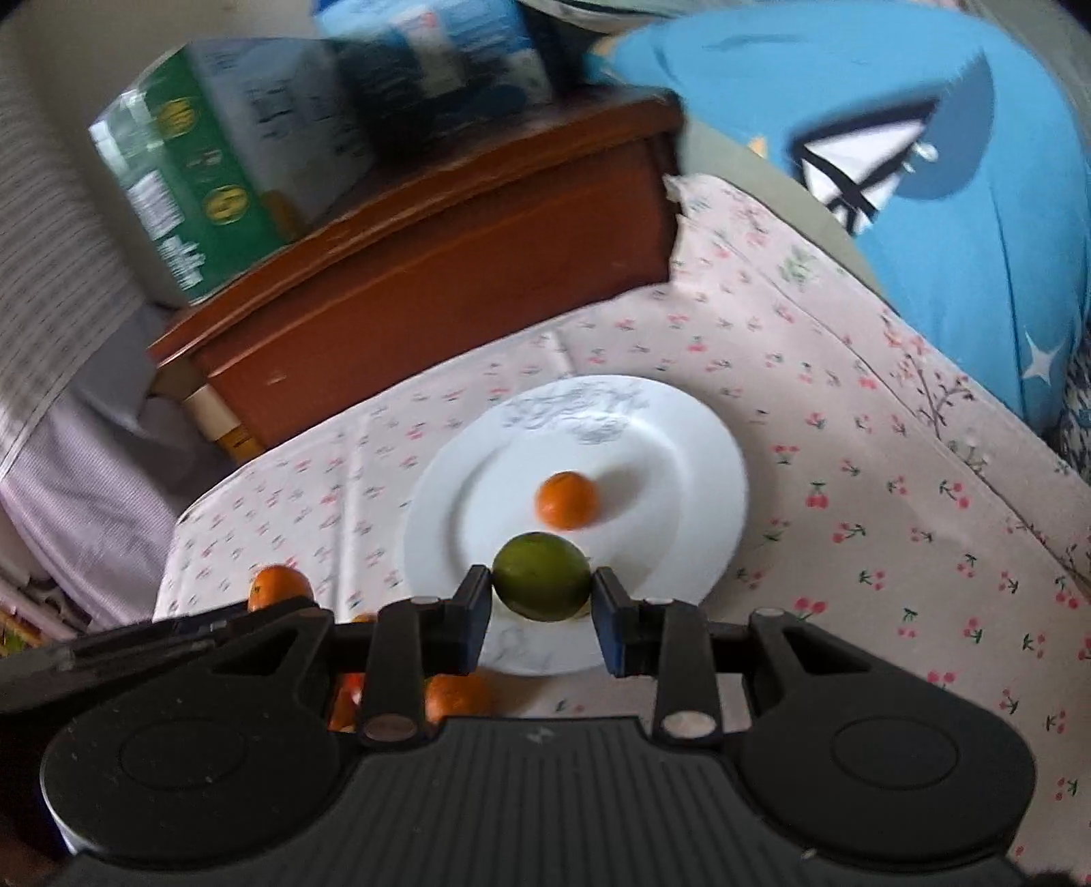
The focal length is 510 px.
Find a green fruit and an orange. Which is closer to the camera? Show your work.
Green fruit: pixel (539, 574), depth: about 13.8 cm
Orange: pixel (566, 503), depth: about 26.7 cm
Compare the depths: 13.8 < 26.7
Closer: green fruit
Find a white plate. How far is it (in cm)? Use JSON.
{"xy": [665, 463], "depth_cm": 28.9}
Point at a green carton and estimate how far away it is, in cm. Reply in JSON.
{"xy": [232, 142], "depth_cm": 26.4}
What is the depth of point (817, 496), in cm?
24.1
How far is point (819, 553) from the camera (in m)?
0.220
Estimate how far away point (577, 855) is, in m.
0.037
